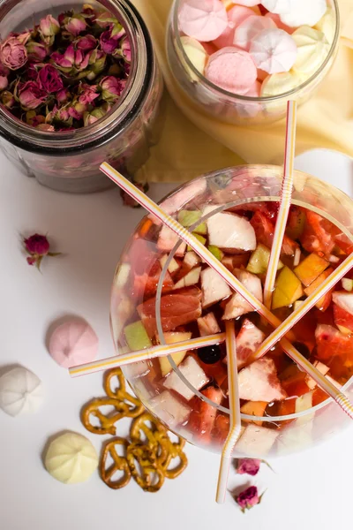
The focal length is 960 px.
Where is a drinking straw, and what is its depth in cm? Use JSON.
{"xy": [283, 203], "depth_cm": 57.8}
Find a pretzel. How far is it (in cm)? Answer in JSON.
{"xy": [116, 465], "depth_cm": 74.1}
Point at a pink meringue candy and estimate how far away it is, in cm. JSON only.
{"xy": [231, 70], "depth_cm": 69.5}
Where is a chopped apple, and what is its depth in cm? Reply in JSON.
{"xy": [229, 230], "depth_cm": 61.0}
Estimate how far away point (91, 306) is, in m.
0.745
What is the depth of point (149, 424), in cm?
74.2
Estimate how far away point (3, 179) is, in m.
0.757
